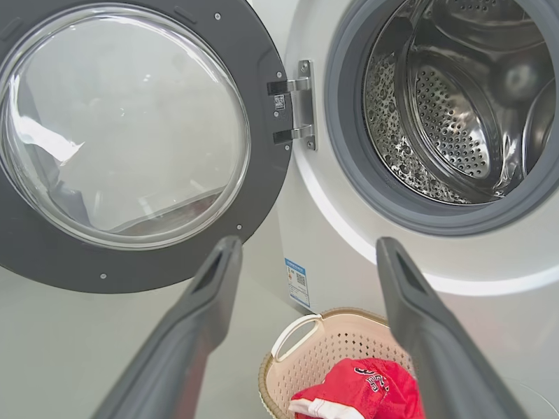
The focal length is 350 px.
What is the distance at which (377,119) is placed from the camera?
1.775 feet

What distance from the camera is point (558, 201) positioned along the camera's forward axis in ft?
1.124

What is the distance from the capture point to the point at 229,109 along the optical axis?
49.4 centimetres

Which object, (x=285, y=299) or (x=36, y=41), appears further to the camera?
(x=285, y=299)

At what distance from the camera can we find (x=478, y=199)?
1.474ft

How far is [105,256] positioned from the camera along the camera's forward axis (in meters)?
0.474

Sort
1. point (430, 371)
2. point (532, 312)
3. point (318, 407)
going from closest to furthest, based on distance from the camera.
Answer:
1. point (430, 371)
2. point (532, 312)
3. point (318, 407)

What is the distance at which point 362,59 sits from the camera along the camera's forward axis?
0.504 m

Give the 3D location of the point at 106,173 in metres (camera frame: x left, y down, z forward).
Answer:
(0.209, -0.043, 0.425)

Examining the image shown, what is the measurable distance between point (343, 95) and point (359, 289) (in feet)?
1.051

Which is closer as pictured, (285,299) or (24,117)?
(24,117)

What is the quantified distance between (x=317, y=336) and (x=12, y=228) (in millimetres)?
458

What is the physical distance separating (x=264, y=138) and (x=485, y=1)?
0.316m

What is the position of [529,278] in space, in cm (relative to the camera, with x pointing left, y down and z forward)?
(-29.1, 8.0, 37.7)

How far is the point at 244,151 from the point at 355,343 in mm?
375

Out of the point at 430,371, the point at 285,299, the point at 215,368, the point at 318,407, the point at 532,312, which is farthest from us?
the point at 285,299

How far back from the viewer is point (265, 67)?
0.520 metres

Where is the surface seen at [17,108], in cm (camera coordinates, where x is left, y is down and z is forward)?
(27.7, -10.7, 37.6)

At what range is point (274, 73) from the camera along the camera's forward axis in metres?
0.530

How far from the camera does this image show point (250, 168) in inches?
21.10

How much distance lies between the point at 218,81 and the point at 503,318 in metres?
0.479

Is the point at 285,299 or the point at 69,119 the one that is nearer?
the point at 69,119

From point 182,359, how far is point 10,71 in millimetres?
435
